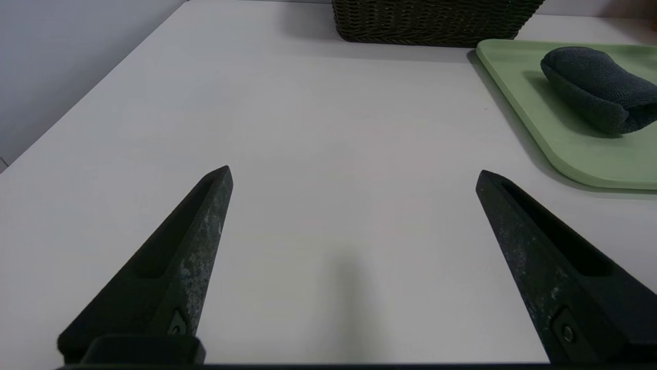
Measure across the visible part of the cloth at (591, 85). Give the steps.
Actual span: about 12.3 cm
Endpoints: (544, 56), (651, 123)
Apparent span = sqrt((651 - 544)^2 + (123 - 56)^2) = 126 px
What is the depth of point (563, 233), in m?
0.088
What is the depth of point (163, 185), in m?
0.241
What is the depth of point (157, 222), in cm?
21.7
